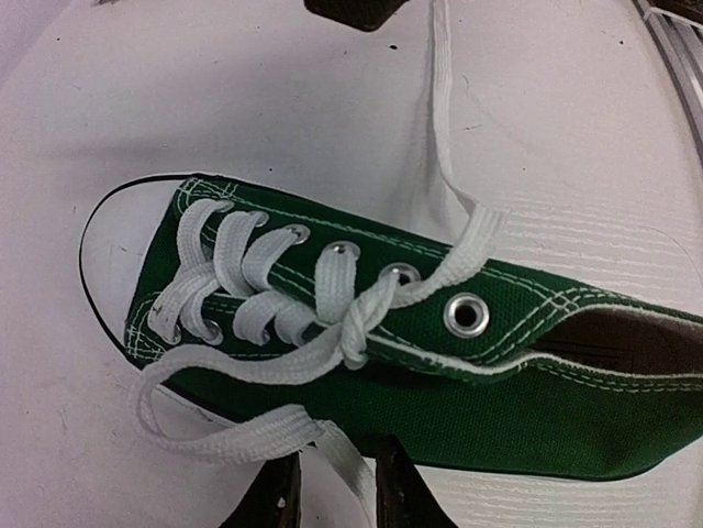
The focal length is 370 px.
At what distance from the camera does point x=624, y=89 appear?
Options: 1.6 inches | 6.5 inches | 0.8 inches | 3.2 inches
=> 6.5 inches
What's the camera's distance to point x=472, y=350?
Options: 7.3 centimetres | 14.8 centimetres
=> 7.3 centimetres
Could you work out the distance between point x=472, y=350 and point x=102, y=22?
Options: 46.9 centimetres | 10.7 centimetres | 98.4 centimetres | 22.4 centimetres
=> 46.9 centimetres
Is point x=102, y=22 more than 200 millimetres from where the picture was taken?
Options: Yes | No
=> Yes
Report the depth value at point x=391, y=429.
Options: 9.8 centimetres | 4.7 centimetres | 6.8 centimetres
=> 9.8 centimetres
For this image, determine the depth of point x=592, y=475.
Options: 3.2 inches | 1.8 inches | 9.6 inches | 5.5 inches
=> 3.2 inches
